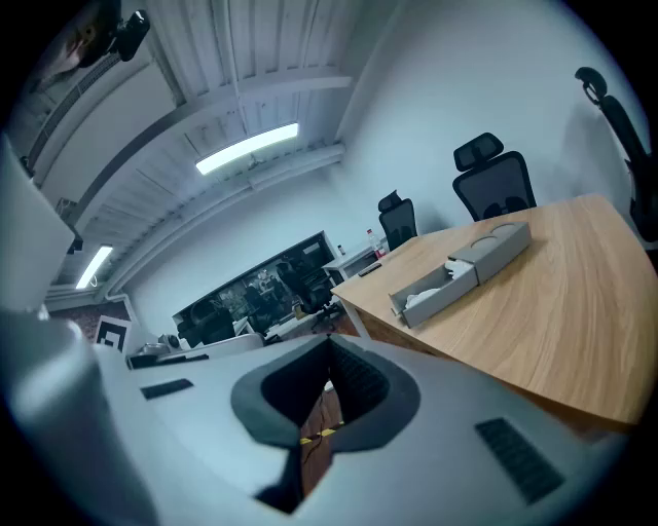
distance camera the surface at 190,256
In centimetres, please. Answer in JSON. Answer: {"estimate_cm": 239.7}
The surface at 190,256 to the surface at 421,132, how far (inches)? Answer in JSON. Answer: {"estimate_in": 156.8}
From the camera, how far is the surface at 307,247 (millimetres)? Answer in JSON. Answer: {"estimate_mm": 2974}
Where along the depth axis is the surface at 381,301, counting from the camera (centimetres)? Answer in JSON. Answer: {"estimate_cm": 51.5}
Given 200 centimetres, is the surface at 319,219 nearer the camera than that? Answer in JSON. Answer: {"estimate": false}
